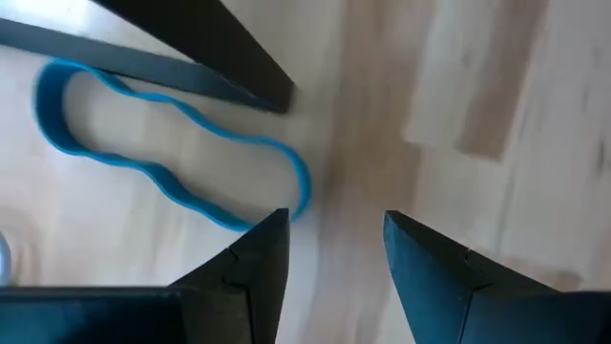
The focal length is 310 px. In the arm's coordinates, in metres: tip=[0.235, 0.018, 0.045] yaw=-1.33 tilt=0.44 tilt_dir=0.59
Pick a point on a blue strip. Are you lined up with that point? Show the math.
Blue strip: at (60, 70)
Where the gripper would land: (341, 219)
Offset right in the image ≈ -0.149 m
Offset up in the image ≈ 0.078 m
Image right, in the arm's axes = (cos(yaw), sin(yaw)) = (cos(-1.33), sin(-1.33)) = (0.238, -0.971)
Image up, in the arm's axes = (-sin(yaw), cos(yaw)) = (0.971, 0.238)
Move = offset right * image right + offset up * image up = -0.149 * (0.238, -0.971) + 0.078 * (0.971, 0.238) = (0.040, 0.163) m
Target = tip + move = (0.235, 0.018) + (0.040, 0.163) = (0.275, 0.181) m
Distance to move = sqrt(0.040^2 + 0.163^2) = 0.168 m
Lined up (within 0.02 m)? 0.168 >= 0.02, so no
